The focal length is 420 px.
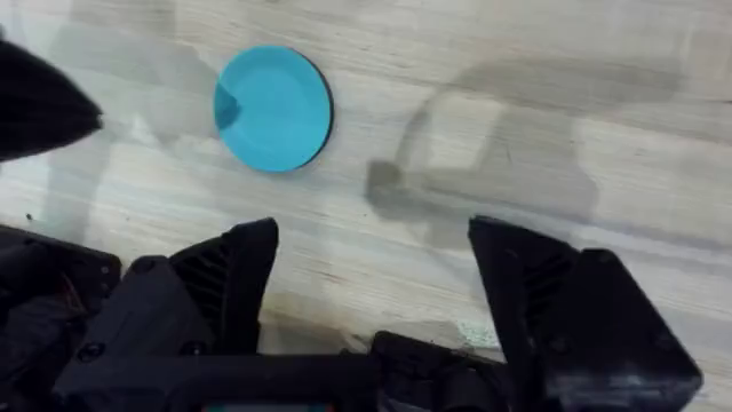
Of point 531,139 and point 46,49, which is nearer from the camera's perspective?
point 531,139

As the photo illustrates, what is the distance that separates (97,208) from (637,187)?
536 mm

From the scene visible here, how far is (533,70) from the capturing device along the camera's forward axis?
1.132 feet

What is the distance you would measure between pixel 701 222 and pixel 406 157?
25.2 cm

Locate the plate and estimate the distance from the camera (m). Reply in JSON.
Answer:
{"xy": [272, 109], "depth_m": 0.391}

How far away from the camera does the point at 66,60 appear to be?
0.424 metres

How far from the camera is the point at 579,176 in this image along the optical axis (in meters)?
0.357

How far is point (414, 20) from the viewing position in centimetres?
35.4

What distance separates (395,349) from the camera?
1.379 ft

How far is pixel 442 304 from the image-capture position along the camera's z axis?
1.344ft

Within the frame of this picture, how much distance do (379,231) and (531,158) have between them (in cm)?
15.3

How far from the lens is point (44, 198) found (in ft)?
1.542

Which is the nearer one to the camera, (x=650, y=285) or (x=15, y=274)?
(x=650, y=285)

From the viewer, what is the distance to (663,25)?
0.320 m

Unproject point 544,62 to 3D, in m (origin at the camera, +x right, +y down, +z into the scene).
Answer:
(0.142, -0.113, 0.342)

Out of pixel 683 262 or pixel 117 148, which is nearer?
pixel 683 262

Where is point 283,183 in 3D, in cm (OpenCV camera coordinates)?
(-8.6, -1.6, 41.1)

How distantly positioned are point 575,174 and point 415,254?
15.8 centimetres
